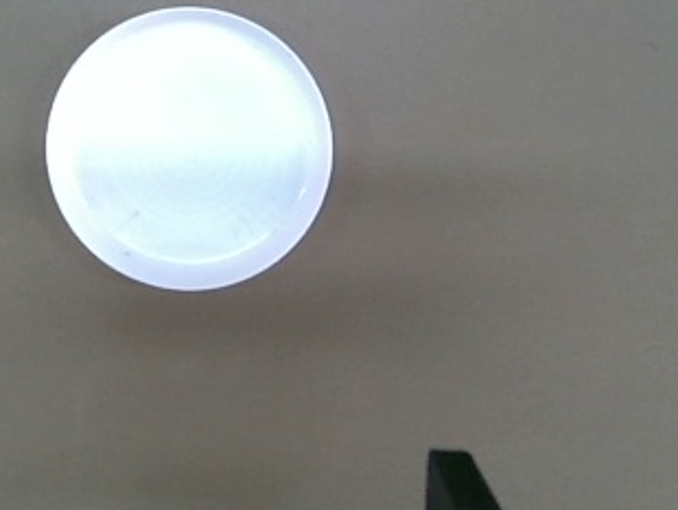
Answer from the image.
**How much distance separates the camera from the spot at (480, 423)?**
approximately 63.1cm

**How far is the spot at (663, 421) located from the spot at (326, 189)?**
approximately 29.8cm

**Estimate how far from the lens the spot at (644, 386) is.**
approximately 64.0cm

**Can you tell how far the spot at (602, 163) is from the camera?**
approximately 59.3cm

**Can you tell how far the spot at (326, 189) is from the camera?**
approximately 57.2cm

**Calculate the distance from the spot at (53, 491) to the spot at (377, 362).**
approximately 24.8cm

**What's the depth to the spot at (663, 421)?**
approximately 64.9cm

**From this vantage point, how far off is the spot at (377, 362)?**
approximately 61.0cm

